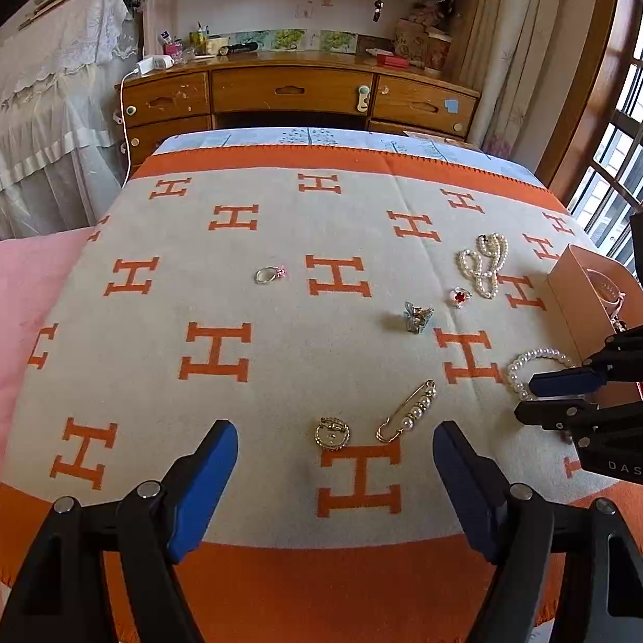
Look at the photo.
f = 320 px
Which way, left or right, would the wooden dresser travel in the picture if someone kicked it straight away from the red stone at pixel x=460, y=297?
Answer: left
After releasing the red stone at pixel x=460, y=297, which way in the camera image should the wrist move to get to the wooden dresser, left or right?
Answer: left
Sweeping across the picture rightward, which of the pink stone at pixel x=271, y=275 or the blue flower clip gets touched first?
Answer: the pink stone
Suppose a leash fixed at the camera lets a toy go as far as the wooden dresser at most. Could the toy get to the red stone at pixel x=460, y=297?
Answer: yes
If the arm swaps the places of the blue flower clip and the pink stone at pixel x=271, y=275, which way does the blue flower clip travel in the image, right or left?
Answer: left
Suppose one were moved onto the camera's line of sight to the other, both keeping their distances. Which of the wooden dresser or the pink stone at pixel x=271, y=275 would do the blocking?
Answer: the pink stone
